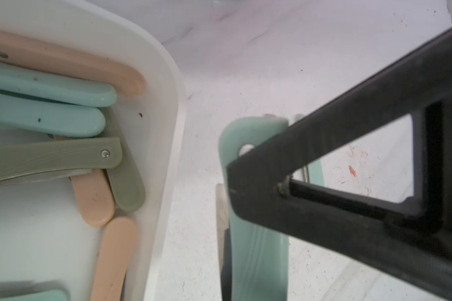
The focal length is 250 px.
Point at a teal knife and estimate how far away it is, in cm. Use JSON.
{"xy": [4, 108], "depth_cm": 16.4}
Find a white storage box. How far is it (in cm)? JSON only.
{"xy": [14, 238], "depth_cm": 16.6}
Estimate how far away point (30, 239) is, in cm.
16.9
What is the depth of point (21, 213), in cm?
17.0
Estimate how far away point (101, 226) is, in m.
0.183
